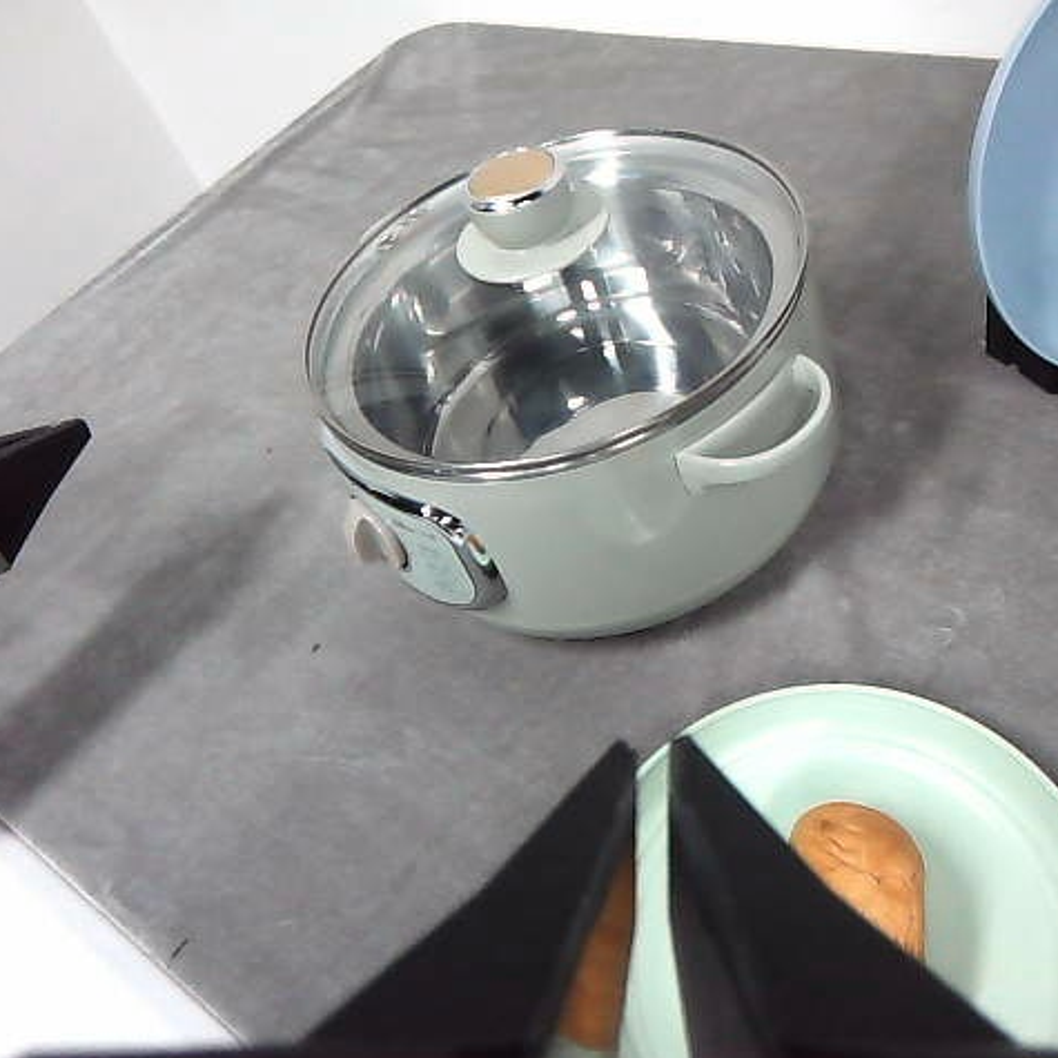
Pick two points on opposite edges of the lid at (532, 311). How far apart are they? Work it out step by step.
Actual span ≈ 23.6 cm
Edge pixels: (315, 388), (802, 216)
Span in the image = √((802 - 315)² + (388 - 216)²) = 516 px
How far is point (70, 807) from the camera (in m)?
0.514
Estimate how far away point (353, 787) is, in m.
0.482
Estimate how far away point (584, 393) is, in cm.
59.0
